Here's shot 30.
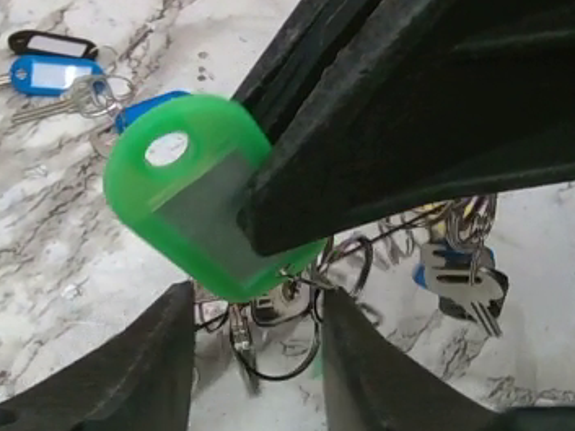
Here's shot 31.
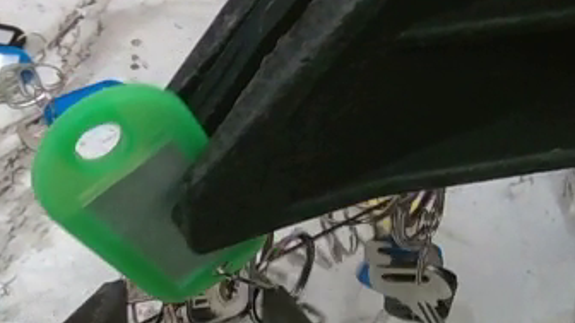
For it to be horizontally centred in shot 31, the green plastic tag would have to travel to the right.
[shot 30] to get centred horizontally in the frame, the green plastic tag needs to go right.
